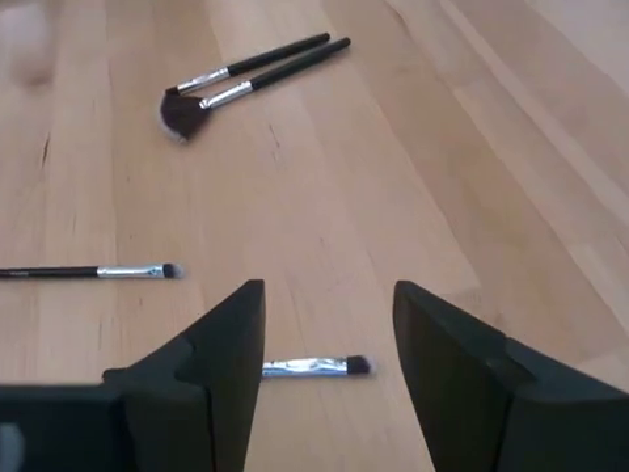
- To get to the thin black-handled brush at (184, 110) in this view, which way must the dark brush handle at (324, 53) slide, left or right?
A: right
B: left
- B
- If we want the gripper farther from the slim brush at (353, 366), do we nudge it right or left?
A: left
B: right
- A
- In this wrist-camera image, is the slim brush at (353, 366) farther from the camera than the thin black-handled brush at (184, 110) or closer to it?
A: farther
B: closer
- B
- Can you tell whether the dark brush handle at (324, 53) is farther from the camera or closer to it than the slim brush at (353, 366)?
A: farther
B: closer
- A
